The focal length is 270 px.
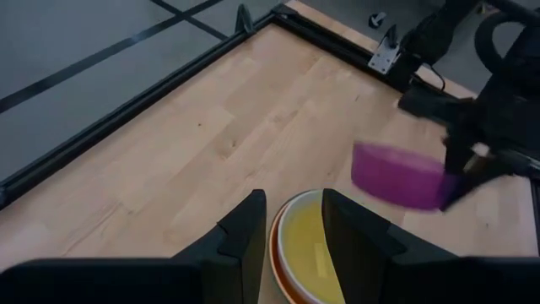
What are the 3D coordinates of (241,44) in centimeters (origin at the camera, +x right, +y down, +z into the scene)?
(-7.1, -26.0, 64.0)

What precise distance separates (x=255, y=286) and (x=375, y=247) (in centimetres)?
3.7

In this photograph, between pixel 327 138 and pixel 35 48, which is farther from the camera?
pixel 35 48

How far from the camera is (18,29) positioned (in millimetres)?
1348

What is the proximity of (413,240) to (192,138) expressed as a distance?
0.43 metres

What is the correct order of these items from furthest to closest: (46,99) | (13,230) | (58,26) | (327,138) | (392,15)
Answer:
(392,15) > (58,26) > (46,99) > (327,138) > (13,230)

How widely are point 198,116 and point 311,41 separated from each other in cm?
39.9

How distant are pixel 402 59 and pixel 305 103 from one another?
0.29 metres

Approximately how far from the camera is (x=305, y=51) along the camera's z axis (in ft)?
2.26

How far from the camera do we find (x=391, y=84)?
0.69m

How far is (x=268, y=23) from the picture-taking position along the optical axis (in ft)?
2.34

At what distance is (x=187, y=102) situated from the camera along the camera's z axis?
1.631 feet

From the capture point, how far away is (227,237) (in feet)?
0.22

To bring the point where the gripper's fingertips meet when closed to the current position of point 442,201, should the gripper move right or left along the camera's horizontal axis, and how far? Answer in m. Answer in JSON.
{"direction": "right", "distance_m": 0.167}

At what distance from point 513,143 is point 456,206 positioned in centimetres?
30.0

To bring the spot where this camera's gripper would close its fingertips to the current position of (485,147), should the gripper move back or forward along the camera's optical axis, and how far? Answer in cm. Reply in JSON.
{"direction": "forward", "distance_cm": 15.5}

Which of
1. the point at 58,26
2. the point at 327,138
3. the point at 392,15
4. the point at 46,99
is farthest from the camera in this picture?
the point at 392,15

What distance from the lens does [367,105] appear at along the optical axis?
62.3 cm

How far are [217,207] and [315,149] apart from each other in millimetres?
214

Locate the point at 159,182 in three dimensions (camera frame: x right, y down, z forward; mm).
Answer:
(-164, 41, 397)

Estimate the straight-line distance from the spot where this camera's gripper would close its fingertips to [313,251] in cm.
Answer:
28.1

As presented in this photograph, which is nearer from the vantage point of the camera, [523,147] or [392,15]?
[523,147]

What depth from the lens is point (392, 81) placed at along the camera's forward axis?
27.02 inches

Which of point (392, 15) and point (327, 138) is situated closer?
point (327, 138)

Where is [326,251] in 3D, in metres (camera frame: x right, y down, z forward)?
(0.073, 0.130, 0.369)

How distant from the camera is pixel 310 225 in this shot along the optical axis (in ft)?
1.24

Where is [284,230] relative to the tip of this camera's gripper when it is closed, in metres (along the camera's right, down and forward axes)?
(0.006, 0.076, 0.232)
